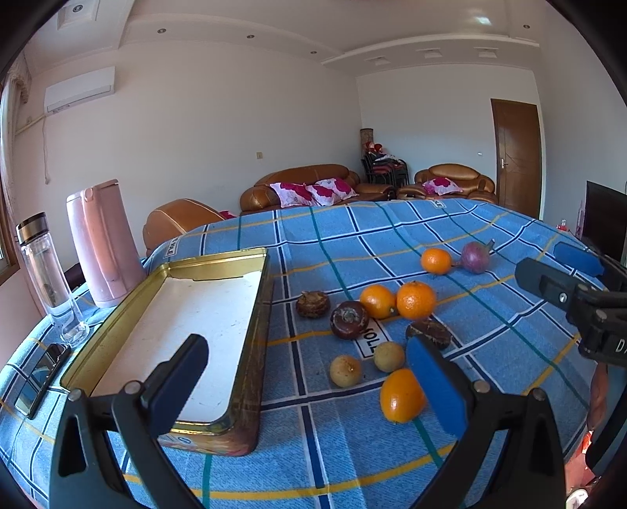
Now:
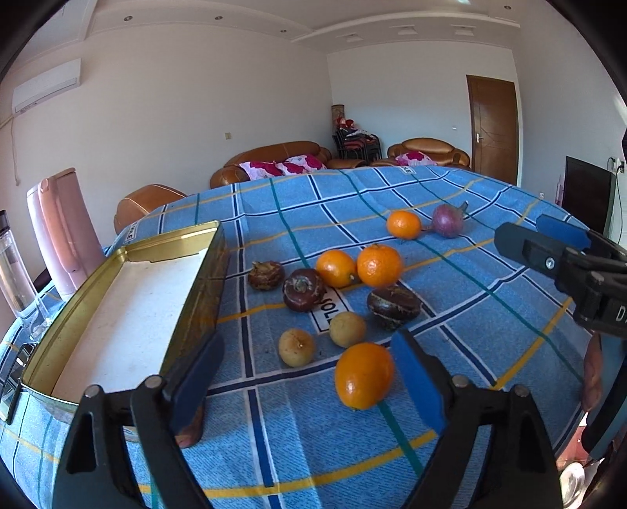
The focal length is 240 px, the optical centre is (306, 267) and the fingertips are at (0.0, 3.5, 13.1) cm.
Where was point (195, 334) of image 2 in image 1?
[255, 356]
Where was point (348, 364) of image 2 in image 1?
[392, 386]
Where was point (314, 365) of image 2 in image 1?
[360, 386]
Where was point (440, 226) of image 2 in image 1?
[468, 263]
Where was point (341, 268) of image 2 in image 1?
[382, 302]
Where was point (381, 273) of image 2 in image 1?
[418, 308]
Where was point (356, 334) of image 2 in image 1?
[397, 361]
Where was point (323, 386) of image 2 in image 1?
[367, 404]
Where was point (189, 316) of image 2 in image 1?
[251, 340]
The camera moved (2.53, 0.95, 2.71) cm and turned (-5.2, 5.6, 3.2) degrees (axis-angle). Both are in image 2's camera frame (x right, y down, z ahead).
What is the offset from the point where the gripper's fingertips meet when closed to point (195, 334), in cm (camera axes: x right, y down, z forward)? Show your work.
In image 1: (255, 356)
Lens distortion: too large to triangulate
Depth ≈ 15.9 cm
Right of the camera ≈ -8.2 cm
Down from the camera ≈ 4.9 cm
From the fingertips = (right, down, depth) − fingertips = (-8.2, 4.9, 15.9) − (0.0, 3.5, 13.1) = (-8.2, 1.4, 2.8) cm
Would closing now pinch that exact spot? no
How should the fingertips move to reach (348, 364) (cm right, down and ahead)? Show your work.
In image 1: (392, 386)
Lens distortion: too large to triangulate
Depth ≈ 12.5 cm
Right of the camera ≈ 2.3 cm
Down from the camera ≈ 5.4 cm
From the fingertips = (right, down, depth) − fingertips = (2.3, 5.4, 12.5) − (0.0, 3.5, 13.1) = (2.3, 1.9, -0.6) cm
Would closing now pinch that exact spot? maybe
